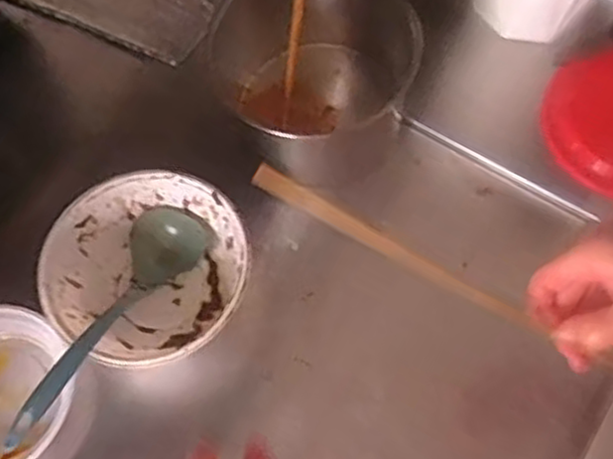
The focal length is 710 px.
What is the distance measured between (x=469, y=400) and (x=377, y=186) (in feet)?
0.682

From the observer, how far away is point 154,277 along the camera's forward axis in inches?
23.88

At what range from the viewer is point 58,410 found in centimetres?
55.8

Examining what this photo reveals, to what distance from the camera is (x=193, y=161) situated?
0.680 metres

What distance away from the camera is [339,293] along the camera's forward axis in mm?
611

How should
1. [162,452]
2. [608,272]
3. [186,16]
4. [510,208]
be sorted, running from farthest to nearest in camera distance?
[186,16]
[510,208]
[162,452]
[608,272]

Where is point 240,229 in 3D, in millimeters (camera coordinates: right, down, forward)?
(-54, 0, 584)

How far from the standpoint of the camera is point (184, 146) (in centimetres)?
68.3

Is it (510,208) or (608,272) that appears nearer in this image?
(608,272)

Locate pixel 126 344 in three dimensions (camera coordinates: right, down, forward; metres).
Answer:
(-0.150, 0.096, 0.598)

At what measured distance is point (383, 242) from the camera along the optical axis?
40.7 centimetres

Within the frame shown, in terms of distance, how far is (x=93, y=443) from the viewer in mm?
570

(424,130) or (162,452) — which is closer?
(162,452)

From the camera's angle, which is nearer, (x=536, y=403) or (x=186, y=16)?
(x=536, y=403)

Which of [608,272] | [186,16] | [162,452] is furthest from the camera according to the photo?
[186,16]

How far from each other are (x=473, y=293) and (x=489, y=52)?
1.312 ft

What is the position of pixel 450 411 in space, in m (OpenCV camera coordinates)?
(0.117, 0.147, 0.574)

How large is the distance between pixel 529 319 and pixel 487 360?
179mm

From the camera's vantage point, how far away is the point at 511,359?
58.8cm

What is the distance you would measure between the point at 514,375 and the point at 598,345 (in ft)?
0.613

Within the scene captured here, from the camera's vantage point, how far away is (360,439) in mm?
557

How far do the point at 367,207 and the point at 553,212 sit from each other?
16.9 cm

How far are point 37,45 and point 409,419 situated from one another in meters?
0.530
